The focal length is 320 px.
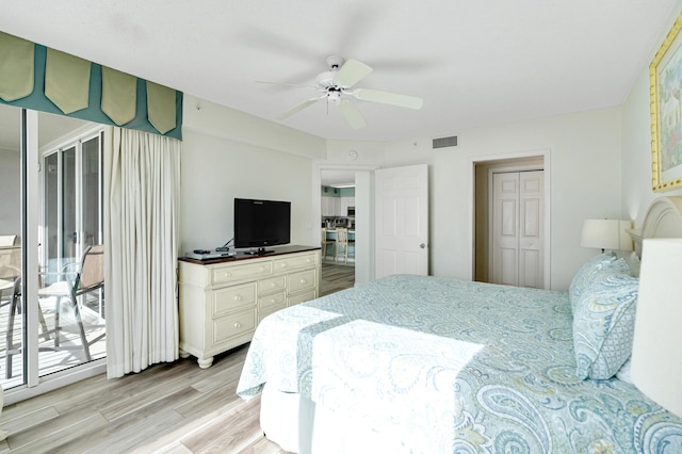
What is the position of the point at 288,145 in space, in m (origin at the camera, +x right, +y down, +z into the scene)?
(-0.67, -1.04, 4.10)

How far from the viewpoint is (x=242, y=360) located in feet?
9.60

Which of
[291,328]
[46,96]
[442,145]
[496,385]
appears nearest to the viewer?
[496,385]

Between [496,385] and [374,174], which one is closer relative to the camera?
[496,385]

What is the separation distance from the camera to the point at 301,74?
253cm

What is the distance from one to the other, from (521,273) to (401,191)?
2.32 m

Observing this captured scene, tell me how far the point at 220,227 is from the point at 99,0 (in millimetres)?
2181

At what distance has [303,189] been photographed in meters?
4.56

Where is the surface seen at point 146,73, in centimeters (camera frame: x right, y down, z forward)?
(-154, -122, 254)

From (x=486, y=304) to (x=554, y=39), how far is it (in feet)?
5.88

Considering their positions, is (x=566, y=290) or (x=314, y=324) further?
(x=566, y=290)

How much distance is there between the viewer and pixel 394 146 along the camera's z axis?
15.9 ft

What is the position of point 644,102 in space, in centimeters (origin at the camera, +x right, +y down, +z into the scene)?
(226, -93, 239)

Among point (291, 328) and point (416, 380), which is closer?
point (416, 380)

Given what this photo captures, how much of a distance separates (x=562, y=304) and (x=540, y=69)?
5.84ft

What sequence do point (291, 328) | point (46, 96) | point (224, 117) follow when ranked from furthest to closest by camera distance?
point (224, 117) > point (46, 96) > point (291, 328)

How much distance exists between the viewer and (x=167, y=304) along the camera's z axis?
9.41 ft

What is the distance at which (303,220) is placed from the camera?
4.59 metres

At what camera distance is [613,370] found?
1152 mm

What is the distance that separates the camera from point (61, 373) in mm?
2467

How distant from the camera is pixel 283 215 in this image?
3854 mm

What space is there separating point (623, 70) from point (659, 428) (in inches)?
108

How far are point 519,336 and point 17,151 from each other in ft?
11.4
